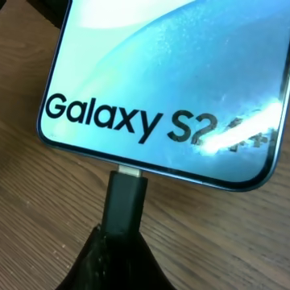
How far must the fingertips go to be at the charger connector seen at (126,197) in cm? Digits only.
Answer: 2.2
